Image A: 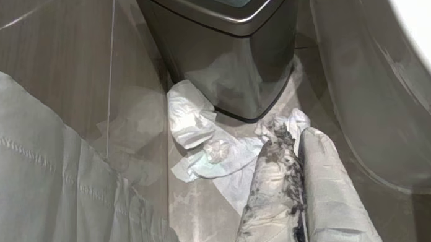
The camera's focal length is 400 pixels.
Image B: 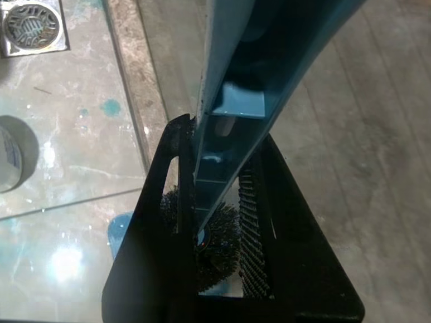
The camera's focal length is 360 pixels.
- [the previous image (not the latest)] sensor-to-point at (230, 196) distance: 0.743 m
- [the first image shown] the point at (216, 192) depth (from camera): 0.755 m
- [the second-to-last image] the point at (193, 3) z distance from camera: 0.550 m
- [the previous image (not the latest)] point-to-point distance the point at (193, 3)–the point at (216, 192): 0.353 m
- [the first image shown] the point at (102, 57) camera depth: 0.513 m
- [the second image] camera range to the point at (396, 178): 0.611 m
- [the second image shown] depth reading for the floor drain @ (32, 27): 0.512 m
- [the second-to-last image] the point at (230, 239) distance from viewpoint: 0.711 m
